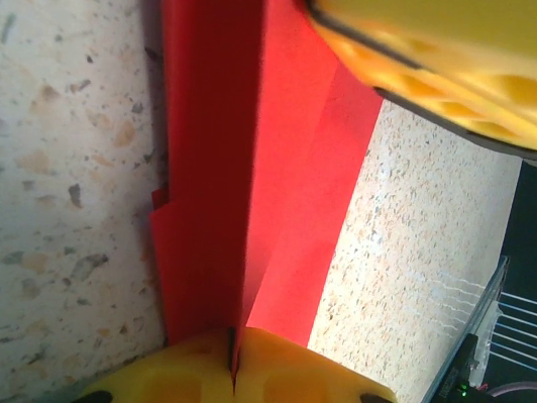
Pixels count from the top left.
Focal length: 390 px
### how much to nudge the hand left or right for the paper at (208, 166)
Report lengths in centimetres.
Estimate: 0.5 cm to the left.

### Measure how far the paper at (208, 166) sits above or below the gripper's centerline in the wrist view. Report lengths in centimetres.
4.7 cm up in the tool frame.

